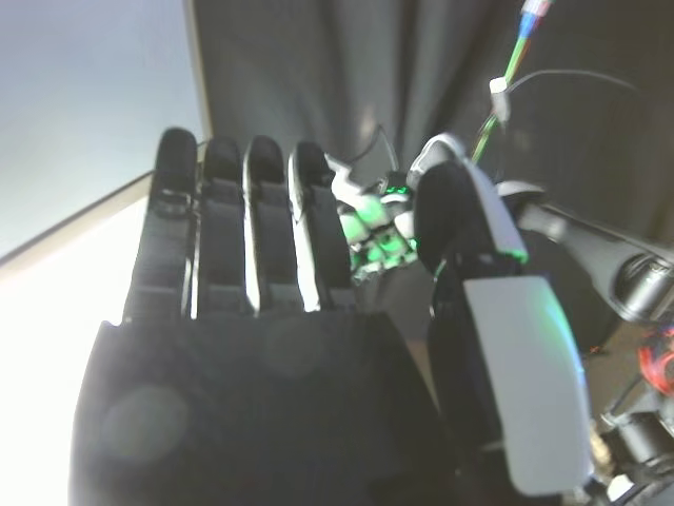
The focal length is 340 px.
(1) Quick one: depth of the surface at 408,19? Tell me briefly.
Solution: It's about 0.661 meters away.
(2) Need depth of the surface at 373,56 from the camera. Tell me briefly.
Solution: Maybe 0.712 meters.
(3) farther from camera: the surface at 425,37 or the surface at 553,149? Tell me briefly.
Solution: Looks like the surface at 553,149.
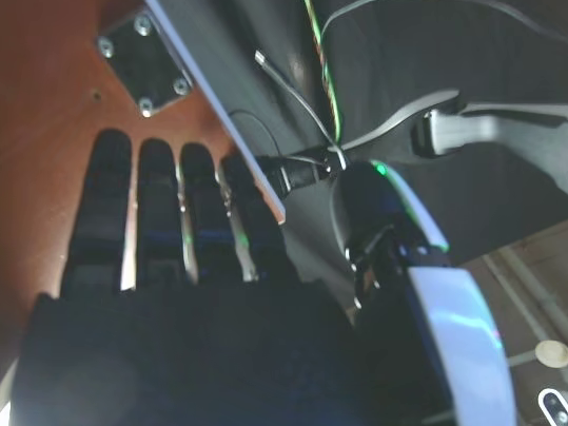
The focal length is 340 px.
(4) Quick one: depth of the surface at 482,195? Tell me briefly.
Solution: It's about 0.843 meters away.
(5) Need depth of the surface at 343,126 from the camera. Tell me briefly.
Solution: Maybe 0.722 meters.
(6) farther from camera: the surface at 462,213 or the surface at 486,23? Tell me briefly.
Solution: Looks like the surface at 462,213.
